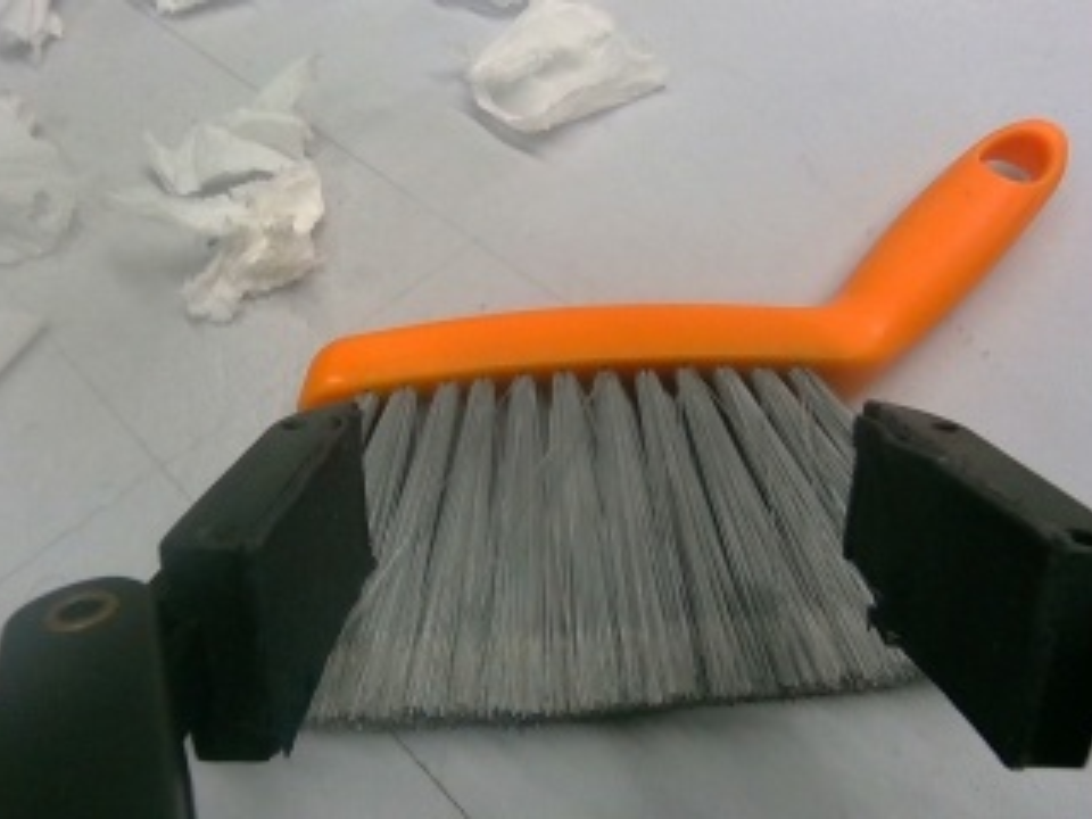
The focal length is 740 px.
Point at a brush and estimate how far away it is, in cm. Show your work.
Pixel: (609, 452)
Edge pixels: (647, 306), (772, 696)
Size in pixels = sqrt((772 - 647)^2 + (696 - 306)^2) = 410 px
Actual size: about 7.8 cm
Depth = focal length * actual size / size in pixels = 740 * 7.8 / 410 = 14.1 cm
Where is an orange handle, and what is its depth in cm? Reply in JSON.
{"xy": [957, 230], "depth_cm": 17.5}
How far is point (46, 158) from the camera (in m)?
0.194
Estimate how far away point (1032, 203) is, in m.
0.183
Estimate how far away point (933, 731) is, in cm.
12.4
